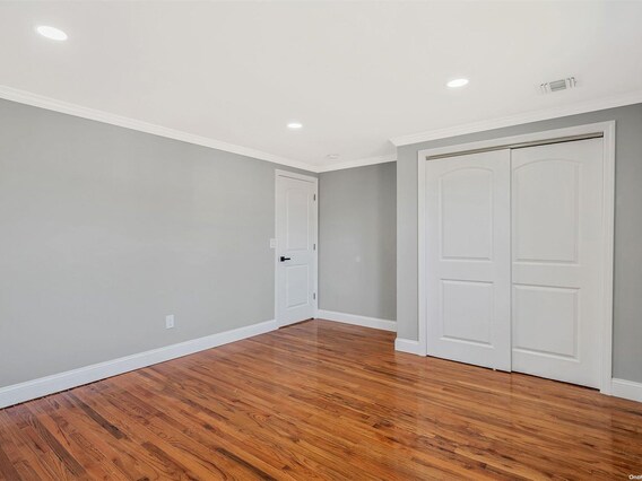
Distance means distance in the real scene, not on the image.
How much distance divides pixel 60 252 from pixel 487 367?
4109 millimetres

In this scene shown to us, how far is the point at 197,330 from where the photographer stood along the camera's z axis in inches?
154

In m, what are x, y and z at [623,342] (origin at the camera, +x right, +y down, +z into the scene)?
(2.44, 0.83, 2.89)

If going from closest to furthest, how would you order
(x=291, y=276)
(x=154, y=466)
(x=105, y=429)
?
(x=154, y=466)
(x=105, y=429)
(x=291, y=276)

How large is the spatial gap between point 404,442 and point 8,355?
2994 mm

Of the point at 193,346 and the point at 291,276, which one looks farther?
the point at 291,276

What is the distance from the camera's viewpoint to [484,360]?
3.54 metres

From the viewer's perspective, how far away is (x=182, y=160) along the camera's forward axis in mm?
3778

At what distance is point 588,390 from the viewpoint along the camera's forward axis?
3.03 m

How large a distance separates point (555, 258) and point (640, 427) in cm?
135

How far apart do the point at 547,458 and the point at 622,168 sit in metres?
2.33

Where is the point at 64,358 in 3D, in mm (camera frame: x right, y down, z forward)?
(-2203, 1016, 2872)

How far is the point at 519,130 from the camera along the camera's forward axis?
3.34m

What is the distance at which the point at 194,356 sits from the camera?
3.77 metres

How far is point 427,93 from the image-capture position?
2.75 m

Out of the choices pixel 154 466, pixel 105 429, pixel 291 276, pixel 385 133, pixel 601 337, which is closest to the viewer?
pixel 154 466

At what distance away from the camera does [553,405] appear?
2.74 metres

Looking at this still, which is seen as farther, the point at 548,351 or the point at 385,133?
the point at 385,133

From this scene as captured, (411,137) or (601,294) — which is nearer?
(601,294)

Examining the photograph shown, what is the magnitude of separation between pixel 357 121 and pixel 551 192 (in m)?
1.89

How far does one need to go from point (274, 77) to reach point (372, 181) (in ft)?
9.44

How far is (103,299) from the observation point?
312 centimetres

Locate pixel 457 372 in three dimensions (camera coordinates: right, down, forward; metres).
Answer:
(1.32, 1.29, 3.42)
